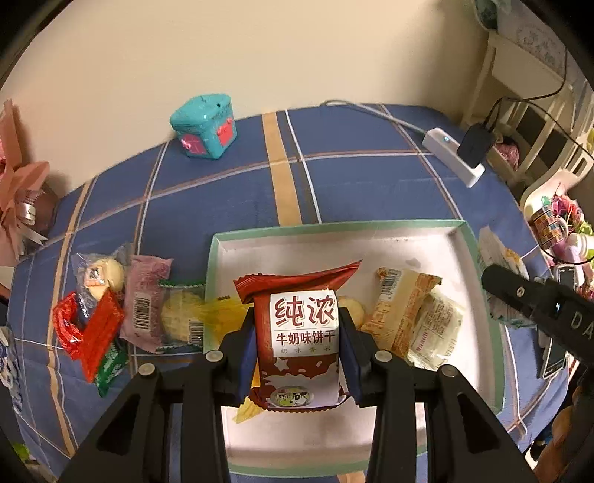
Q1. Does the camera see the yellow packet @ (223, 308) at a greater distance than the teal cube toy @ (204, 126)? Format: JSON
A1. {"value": false}

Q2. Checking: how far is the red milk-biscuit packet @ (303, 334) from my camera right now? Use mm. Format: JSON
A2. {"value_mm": 98}

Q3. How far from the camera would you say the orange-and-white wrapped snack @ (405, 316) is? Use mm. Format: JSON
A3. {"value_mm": 163}

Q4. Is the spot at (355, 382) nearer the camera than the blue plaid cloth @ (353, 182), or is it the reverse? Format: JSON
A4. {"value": "spot at (355, 382)"}

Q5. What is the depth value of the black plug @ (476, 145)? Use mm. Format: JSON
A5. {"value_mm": 230}

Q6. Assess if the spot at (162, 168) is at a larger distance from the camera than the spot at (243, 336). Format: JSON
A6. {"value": true}

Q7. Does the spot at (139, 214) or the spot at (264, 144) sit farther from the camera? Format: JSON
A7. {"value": "spot at (264, 144)"}

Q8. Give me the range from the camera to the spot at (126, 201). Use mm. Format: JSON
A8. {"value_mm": 296}

